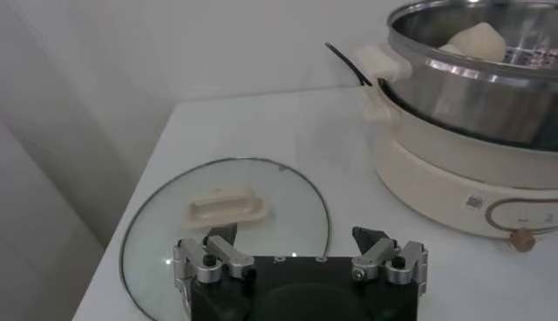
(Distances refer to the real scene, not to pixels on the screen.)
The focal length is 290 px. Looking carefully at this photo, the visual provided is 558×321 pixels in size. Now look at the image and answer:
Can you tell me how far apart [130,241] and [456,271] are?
41.8 centimetres

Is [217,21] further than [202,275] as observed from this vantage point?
Yes

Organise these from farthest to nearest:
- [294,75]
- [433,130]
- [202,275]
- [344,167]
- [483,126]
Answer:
[294,75] > [344,167] > [433,130] > [483,126] > [202,275]

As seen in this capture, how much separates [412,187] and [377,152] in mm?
88

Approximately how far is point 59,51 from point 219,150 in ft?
1.345

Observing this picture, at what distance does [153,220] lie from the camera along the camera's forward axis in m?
0.413

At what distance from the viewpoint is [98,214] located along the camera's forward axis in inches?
35.59

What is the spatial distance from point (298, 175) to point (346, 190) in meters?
0.080

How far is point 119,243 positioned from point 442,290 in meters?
0.413

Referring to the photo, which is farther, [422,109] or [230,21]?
[230,21]

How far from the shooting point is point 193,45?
0.609 m

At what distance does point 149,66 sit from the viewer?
630 millimetres

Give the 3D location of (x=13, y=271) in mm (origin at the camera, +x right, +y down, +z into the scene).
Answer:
(-498, 204, 531)

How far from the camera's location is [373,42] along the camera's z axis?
2.046 ft

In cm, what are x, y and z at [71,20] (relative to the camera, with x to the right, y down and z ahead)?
(-41.3, -28.0, 56.2)

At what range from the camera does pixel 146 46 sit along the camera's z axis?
0.603 meters

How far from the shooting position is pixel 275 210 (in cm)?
41.5

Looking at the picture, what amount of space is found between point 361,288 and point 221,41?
588 mm

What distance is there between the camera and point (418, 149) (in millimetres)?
356

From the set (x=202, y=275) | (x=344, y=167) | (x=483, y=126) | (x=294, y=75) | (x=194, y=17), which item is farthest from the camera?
(x=294, y=75)

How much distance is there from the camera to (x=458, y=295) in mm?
318

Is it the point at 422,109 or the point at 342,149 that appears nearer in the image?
the point at 422,109

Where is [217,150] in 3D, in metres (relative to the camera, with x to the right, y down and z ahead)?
(-0.118, -0.022, 0.539)
